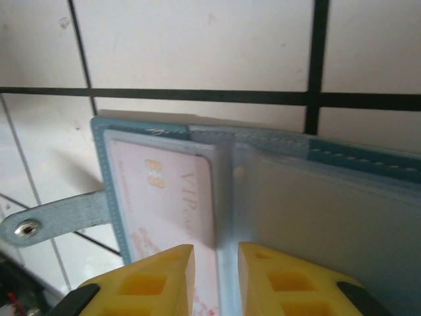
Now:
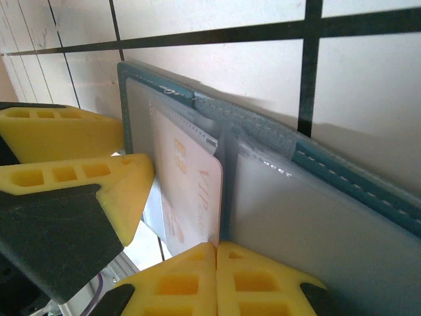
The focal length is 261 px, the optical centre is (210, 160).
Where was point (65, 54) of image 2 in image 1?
[3, 96]
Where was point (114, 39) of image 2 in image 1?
[83, 86]
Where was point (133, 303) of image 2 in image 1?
on the gripper
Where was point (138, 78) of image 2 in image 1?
[117, 127]
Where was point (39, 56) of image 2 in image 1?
out of view
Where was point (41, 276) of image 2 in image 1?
out of view
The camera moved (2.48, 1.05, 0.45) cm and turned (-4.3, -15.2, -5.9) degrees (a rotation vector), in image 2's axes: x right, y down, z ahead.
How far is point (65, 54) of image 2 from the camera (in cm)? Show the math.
In image 1: (3, 96)
Lens distortion: small
Corrected for the turn = (3, 96) rotated by (4.3, 15.2, 5.9) degrees = (102, 71)
Shift in x = 102 - 65 = 37 px
Pixels from centre = 102 - 210 = -108 px
Depth = (focal length * move right - pixels from centre * move ahead) / shift = (261 * 2.48 - (-108) * 0.45) / 37 = (647.28 - (-48.6)) / 37 = 695.88 / 37 = 18.8 cm
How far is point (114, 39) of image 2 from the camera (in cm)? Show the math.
In image 1: (83, 86)
Lens distortion: small
Corrected for the turn = (83, 86) rotated by (4.3, 15.2, 5.9) degrees = (167, 63)
Shift in x = 167 - 114 = 53 px
Pixels from centre = 167 - 210 = -43 px
Depth = (focal length * move right - pixels from centre * move ahead) / shift = (261 * 2.48 - (-43) * 0.45) / 53 = (647.28 - (-19.35)) / 53 = 666.63 / 53 = 12.6 cm
